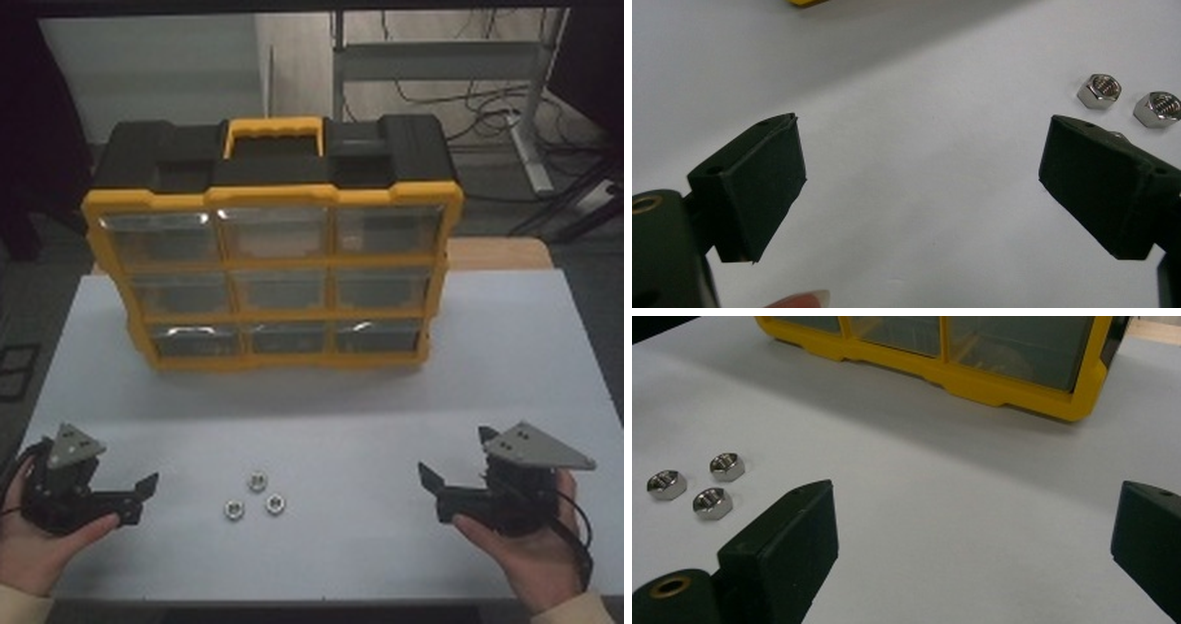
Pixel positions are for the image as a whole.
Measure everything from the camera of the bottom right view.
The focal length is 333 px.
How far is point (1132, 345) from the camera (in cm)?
36.8
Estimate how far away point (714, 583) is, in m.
0.061
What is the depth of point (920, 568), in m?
0.201
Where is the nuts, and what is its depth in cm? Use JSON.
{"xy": [713, 502], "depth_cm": 22.7}
